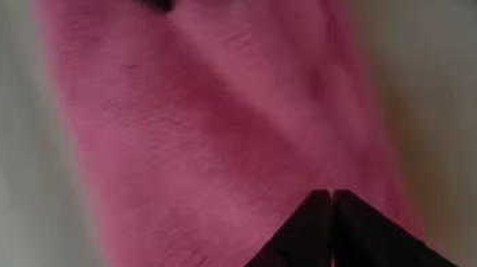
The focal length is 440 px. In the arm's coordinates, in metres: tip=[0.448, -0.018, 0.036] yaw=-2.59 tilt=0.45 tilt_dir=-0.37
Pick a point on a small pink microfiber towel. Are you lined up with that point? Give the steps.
Small pink microfiber towel: pixel (215, 96)
Going straight down, the gripper lands at: (362, 194)
Gap right in the picture ~ -0.045 m
Gap up in the picture ~ 0.032 m
Picture right, in the arm's axes = (cos(yaw), sin(yaw)) = (cos(-2.59), sin(-2.59)) = (-0.852, -0.524)
Picture up, in the arm's axes = (-sin(yaw), cos(yaw)) = (0.524, -0.852)
Move = gap right * picture right + gap up * picture up = -0.045 * (-0.852, -0.524) + 0.032 * (0.524, -0.852) = (0.055, -0.004) m
New position = tip + move = (0.448, -0.018) + (0.055, -0.004) = (0.503, -0.022) m
Length of the move = sqrt(0.055**2 + (-0.004)**2) = 0.055 m
Lined up (within 0.02 m)? 0.055 >= 0.02, so no
